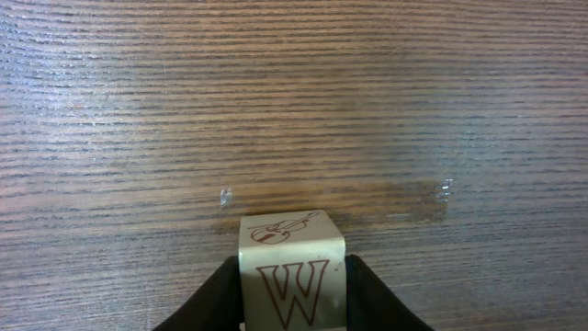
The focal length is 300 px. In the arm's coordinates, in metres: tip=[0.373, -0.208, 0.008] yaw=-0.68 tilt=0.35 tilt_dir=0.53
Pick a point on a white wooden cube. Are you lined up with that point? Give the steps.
White wooden cube: pixel (290, 242)
Where the gripper would land: (292, 271)
Offset right in the picture ≈ -0.002 m
Offset up in the picture ≈ 0.014 m
Picture right, in the arm's axes = (cos(yaw), sin(yaw)) = (cos(-0.68), sin(-0.68)) = (0.778, -0.629)
Picture up, in the arm's axes = (-sin(yaw), cos(yaw)) = (0.629, 0.778)
Move = offset right × picture right + offset up × picture up = -0.002 × (0.778, -0.629) + 0.014 × (0.629, 0.778) = (0.007, 0.012) m
Goal = tip + move = (0.373, -0.208) + (0.007, 0.012) = (0.380, -0.196) m
Distance to move = √(0.007² + 0.012²) = 0.014 m
Lined up (within 0.02 m)? 0.014 < 0.02, so yes
